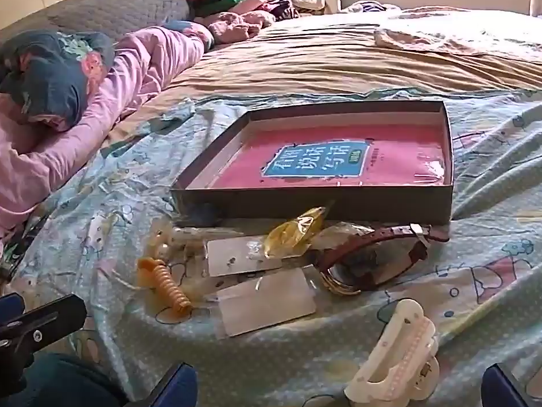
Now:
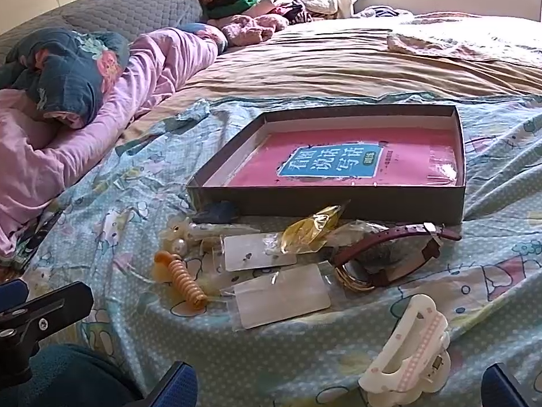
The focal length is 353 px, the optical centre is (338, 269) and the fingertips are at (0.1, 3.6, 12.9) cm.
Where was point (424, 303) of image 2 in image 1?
[410, 309]
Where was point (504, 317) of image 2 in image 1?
[494, 321]
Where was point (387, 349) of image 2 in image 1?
[373, 357]
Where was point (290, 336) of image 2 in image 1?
[275, 343]
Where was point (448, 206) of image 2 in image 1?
[435, 206]
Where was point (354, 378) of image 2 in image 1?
[340, 386]
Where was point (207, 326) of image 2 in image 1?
[191, 334]
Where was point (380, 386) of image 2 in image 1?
[366, 395]
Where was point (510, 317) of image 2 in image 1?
[500, 320]
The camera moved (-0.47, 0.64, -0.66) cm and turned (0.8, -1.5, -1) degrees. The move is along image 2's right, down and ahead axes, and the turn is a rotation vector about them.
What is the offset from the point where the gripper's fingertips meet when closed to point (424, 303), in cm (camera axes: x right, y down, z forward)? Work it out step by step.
Match in image 1: (410, 309)
Lens distortion: too large to triangulate
Depth by eye ≈ 22.6 cm
Right of the camera ≈ 5.6 cm
Down from the camera ≈ 2.3 cm
Offset = (right, down, depth) − fingertips = (5.6, 2.3, 22.6) − (0.1, 3.6, 12.9) = (5.5, -1.3, 9.7) cm
If I closed now, would that point be between the fingertips? no
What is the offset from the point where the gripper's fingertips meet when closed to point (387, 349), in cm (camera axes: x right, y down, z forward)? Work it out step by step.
Match in image 1: (373, 357)
Lens distortion: small
Without the rotation = (373, 357) rotated by (-0.8, 1.5, 1) degrees = (381, 363)
Disparity in y = 363 − 349 = 14 px
Pixels from centre = 363 − 269 = 94 px
Depth = (focal length × move down − pixels from centre × move ahead) / disparity = (353 × 0.64 − 94 × (-0.66)) / 14 = (225.92 − (-62.04)) / 14 = 287.96 / 14 = 20.6 cm
Right of the camera = (x − centre x) × depth / focal length = (387 − 338) × 20.6 / 353 = 2.9 cm
Down from the camera = (y − centre y) × depth / focal length = (349 − 269) × 20.6 / 353 = 4.7 cm
Offset = (right, down, depth) − fingertips = (2.9, 4.7, 20.6) − (0.1, 3.6, 12.9) = (2.8, 1.1, 7.7) cm
If I closed now, would that point be between the fingertips? no
